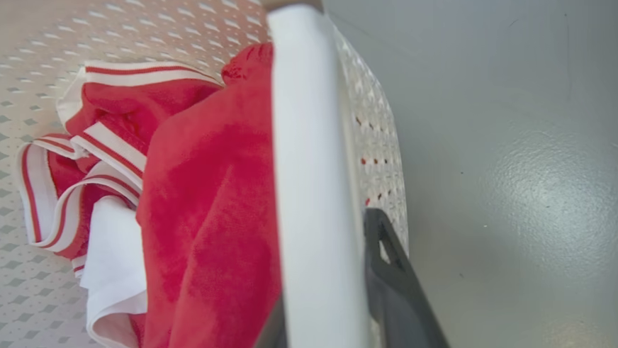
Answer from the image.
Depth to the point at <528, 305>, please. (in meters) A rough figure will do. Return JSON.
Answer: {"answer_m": 0.20}
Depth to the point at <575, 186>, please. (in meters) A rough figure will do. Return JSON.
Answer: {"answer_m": 0.19}
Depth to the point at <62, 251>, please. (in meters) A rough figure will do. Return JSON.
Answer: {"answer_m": 0.25}
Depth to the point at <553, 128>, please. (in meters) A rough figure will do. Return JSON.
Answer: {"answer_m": 0.20}
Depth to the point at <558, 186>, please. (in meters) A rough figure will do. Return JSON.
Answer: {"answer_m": 0.20}
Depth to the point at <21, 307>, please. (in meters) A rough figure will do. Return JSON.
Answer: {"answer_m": 0.24}
